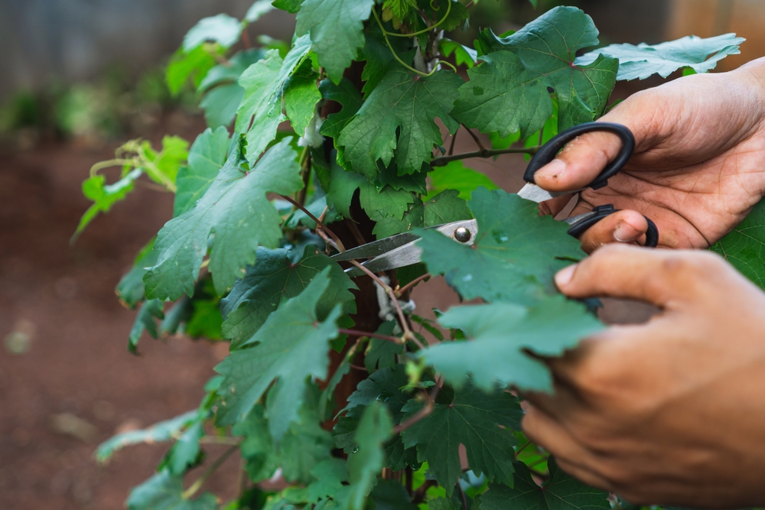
<question>Can u tell how long the scissors is
Answer in centimetres. Number only.</question>
<answer>16.3</answer>
<question>Check the length of the black handle loop at (x=576, y=132). Answer in centimetres. Number only.</question>
<answer>5.4</answer>
<question>Any idea how wide the black handle loop at (x=576, y=132) is? Answer in centimetres. Number only.</question>
<answer>3.3</answer>
<question>What's the camera's distance to the scissors? Answer in centimetres. Number only.</question>
<answer>40.4</answer>
<question>What's the distance from my viewpoint to the vine stem at (x=484, y=154)? Answer in centimetres. Number only.</question>
<answer>46.3</answer>
<question>So how far away from us is the metal scissor blade at (x=411, y=250) in this picture? Answer in centimetres. Number only.</question>
<answer>41.0</answer>
<question>I'd like to know the width of the metal scissor blade at (x=411, y=250). Answer in centimetres. Number only.</question>
<answer>1.6</answer>
